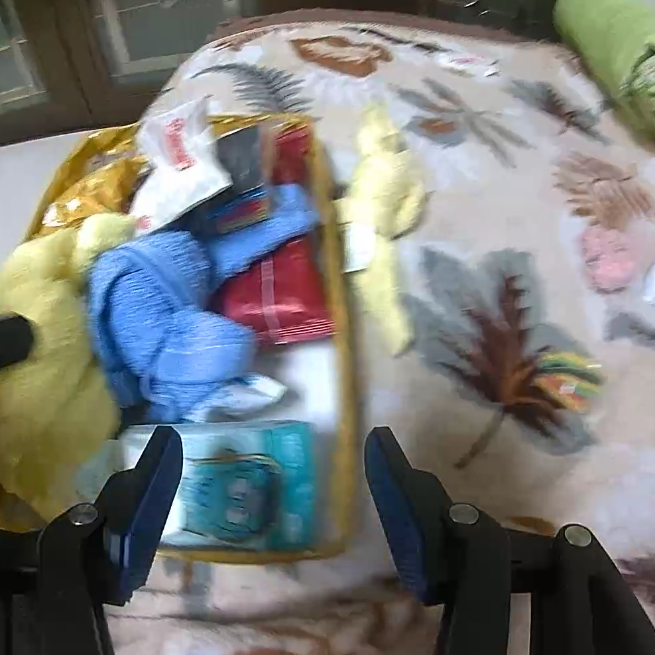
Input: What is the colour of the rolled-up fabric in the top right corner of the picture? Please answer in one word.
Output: Green
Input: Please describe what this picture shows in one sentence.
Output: A black two-fingered gripper is positioned above a surface covered with leaf-patterned fabric, on which a yellow-edged tray holds soft fuzzy items and assorted packets.
Input: Is the flat red foil packet at (278,297) or is the item at (164,324) the farther one from the camera? Tell me briefly.
Output: Probably the flat red foil packet.
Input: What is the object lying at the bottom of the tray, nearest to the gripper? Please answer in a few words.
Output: A teal and white packet
Input: How far from the flat red foil packet at (278,297) is the item at (164,324)? A rough figure will do. Tell me briefly.
Output: It comes to 62 millimeters.
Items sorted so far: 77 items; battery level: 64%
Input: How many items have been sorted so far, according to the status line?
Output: 77 items
